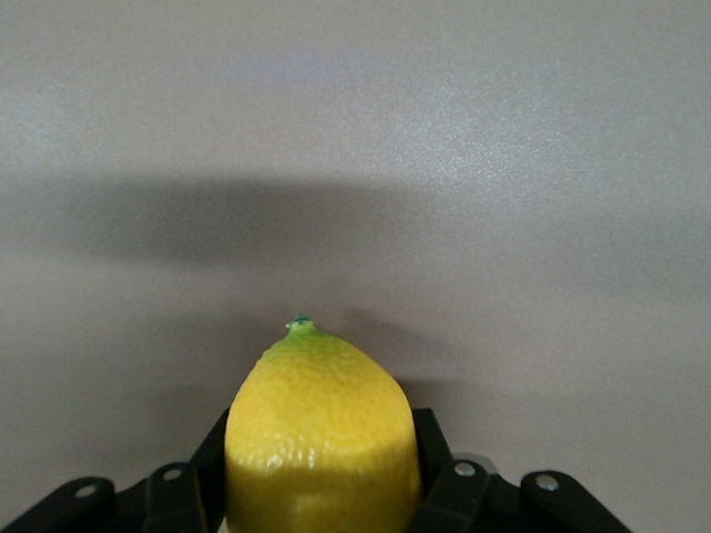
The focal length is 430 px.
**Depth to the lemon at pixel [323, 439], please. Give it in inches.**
Approx. 4.4 inches

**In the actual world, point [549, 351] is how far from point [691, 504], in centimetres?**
Approx. 9.2 centimetres

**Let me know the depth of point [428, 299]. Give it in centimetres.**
Approx. 15.8 centimetres

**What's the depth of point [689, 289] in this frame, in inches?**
Approx. 6.2 inches

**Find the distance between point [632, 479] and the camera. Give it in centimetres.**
Approx. 17.3 centimetres

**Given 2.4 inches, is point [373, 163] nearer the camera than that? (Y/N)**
N

